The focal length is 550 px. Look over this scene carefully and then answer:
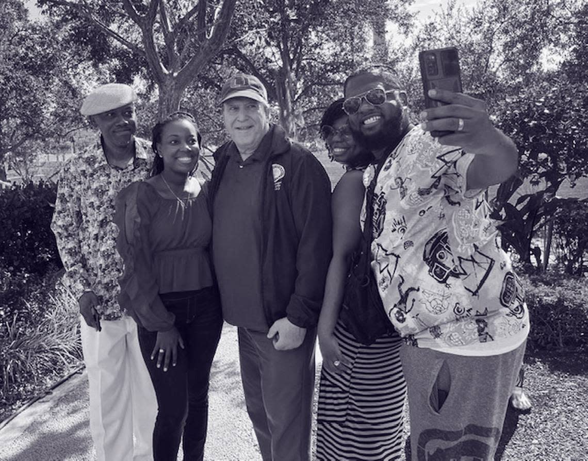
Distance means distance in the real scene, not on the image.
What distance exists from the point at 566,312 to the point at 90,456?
155 inches

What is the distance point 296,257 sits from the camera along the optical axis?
2.36 m

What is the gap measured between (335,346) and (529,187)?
286 inches

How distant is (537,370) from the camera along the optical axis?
14.0 feet

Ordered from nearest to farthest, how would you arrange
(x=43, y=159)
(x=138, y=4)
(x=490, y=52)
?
(x=138, y=4)
(x=490, y=52)
(x=43, y=159)

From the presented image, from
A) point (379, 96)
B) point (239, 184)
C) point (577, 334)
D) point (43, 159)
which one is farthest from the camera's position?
point (43, 159)

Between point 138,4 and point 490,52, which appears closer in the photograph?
point 138,4

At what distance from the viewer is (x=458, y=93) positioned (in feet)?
5.00

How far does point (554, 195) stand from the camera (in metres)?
6.89

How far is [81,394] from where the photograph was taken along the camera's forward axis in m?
4.06

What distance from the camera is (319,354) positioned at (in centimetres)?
462

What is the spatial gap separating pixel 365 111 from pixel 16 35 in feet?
49.9

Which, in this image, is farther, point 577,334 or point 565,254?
point 565,254

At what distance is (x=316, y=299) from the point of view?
2318 mm

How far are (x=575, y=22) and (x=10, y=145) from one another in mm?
21720

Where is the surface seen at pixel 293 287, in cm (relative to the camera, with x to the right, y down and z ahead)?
(0, 25, 241)

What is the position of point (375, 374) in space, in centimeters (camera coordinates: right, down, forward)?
(33, 59, 227)

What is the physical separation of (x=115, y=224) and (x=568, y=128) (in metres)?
5.70

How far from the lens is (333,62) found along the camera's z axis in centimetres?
1750

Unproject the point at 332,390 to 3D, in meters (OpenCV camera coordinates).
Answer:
(0.16, 0.67, 2.31)

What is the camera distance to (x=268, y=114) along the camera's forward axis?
2.58 m

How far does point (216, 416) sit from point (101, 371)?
113cm

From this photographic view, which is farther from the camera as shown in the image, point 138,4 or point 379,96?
point 138,4
